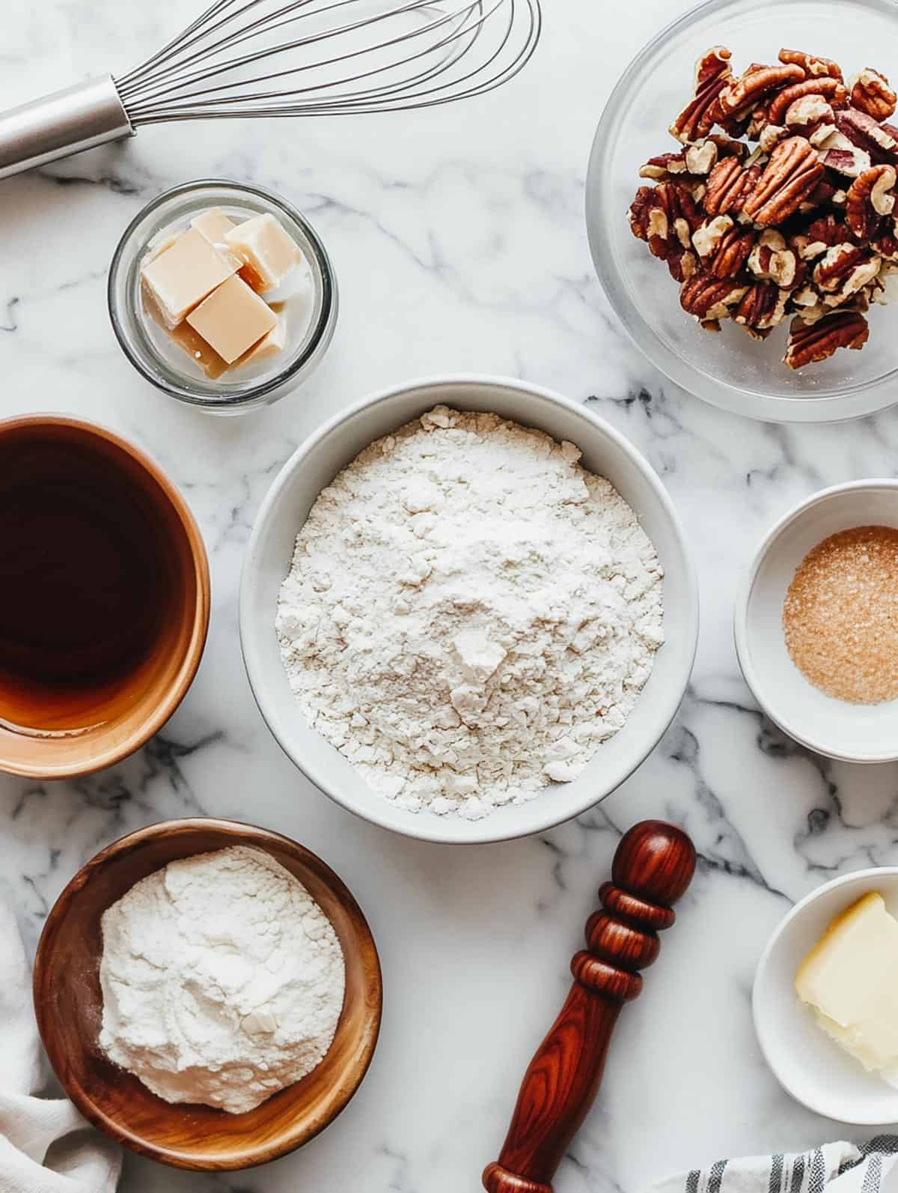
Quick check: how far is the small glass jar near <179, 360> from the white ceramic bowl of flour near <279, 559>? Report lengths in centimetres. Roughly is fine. 8 centimetres
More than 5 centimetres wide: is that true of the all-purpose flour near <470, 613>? yes
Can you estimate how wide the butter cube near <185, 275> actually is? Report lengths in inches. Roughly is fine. 1 inch
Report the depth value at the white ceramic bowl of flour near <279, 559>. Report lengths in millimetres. 537 millimetres
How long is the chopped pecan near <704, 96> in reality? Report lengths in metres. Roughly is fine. 0.03 metres
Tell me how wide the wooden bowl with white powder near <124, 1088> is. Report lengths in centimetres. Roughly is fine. 11 centimetres
